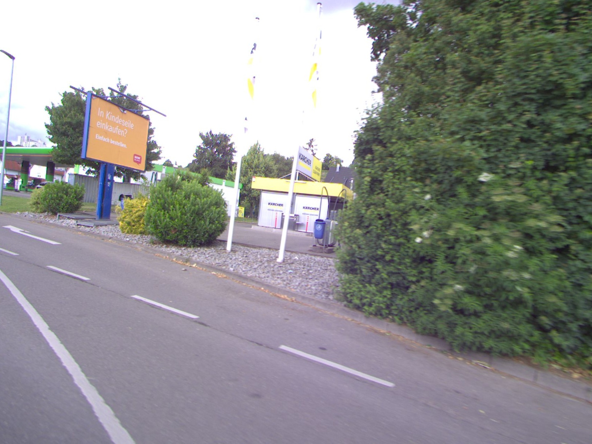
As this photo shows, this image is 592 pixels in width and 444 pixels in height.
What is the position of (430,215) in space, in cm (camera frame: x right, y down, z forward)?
(175, -8, 477)

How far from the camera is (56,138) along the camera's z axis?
22.9 m

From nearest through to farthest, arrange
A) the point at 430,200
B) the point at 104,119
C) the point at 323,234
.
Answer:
the point at 430,200
the point at 323,234
the point at 104,119

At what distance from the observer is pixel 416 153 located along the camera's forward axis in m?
5.47

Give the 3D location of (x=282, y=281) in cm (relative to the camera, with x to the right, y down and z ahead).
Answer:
(-32, 133, 841)

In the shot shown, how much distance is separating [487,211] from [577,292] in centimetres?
132

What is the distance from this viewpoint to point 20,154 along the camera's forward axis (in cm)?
4495

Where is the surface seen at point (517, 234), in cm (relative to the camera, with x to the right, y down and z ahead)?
(268, 14, 443)

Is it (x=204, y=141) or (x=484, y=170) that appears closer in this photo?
(x=484, y=170)

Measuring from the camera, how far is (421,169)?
5367 mm

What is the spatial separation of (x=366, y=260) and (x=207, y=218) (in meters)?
6.98

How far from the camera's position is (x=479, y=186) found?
472cm

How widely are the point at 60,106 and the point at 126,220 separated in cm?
1443

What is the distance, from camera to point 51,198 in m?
16.8

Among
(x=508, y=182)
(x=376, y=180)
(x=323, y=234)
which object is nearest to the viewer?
(x=508, y=182)

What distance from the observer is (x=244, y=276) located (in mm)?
8422

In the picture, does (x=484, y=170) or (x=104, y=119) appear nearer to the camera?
(x=484, y=170)

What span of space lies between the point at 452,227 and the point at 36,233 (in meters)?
14.0

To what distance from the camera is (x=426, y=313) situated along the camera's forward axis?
5.55 meters

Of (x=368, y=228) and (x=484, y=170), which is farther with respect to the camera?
(x=368, y=228)

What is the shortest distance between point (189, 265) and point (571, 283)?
8.15 meters

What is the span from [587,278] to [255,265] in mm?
7351

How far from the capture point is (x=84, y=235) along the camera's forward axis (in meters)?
13.7
